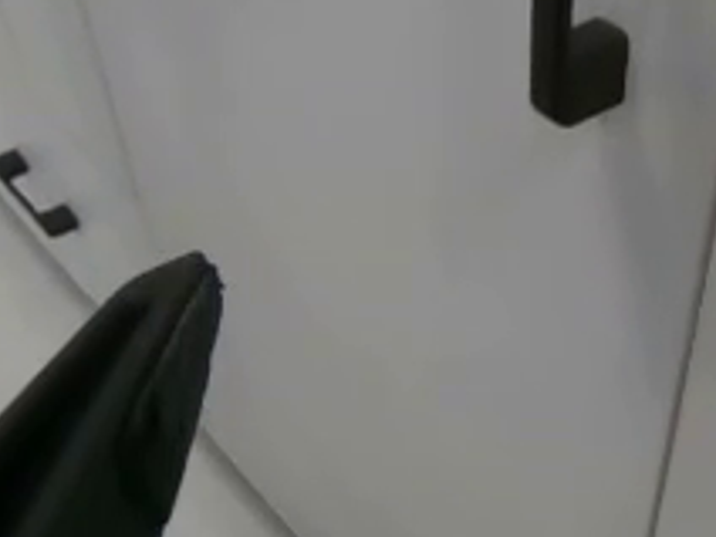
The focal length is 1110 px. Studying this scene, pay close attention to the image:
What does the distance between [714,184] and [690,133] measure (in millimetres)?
13

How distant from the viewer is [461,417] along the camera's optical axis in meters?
0.450

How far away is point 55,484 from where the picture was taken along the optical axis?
0.284 feet

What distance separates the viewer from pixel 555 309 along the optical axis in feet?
1.118

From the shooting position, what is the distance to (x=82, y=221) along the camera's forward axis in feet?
2.831

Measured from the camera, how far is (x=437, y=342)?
1.436 feet

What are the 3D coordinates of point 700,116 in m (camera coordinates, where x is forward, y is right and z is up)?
(0.237, 0.076, 0.034)

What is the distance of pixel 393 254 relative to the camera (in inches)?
17.03

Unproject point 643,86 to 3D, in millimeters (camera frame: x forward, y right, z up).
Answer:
(249, 66, 43)

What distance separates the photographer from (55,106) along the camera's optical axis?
0.754 m

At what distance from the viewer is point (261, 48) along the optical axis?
442 millimetres

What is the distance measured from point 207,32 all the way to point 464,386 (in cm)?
18.4

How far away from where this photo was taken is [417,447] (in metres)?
0.512

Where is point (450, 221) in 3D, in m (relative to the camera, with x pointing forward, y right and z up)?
(0.376, 0.032, 0.016)

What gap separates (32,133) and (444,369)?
0.504 m
